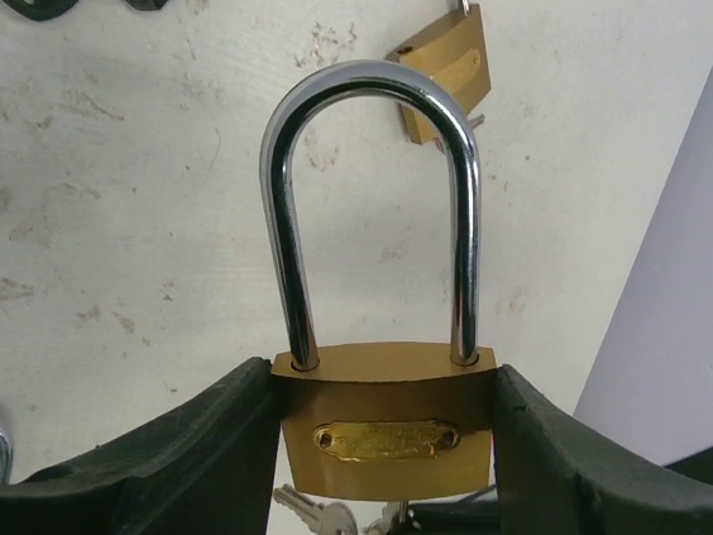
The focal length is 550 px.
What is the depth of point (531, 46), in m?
0.365
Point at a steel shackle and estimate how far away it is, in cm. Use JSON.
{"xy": [355, 79], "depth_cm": 11.1}
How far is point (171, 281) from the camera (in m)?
0.247
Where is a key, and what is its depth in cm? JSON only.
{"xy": [329, 519], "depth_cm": 17.4}
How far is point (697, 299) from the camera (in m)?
0.670
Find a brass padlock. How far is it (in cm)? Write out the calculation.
Pixel: (388, 418)
Opposite edges: (365, 61), (391, 500)
Apparent size = sqrt((391 - 365)^2 + (500 - 61)^2) = 440 px
Actual size: about 9.9 cm
Depth = focal length * actual size / apparent size = 550 * 9.9 / 440 = 12.4 cm
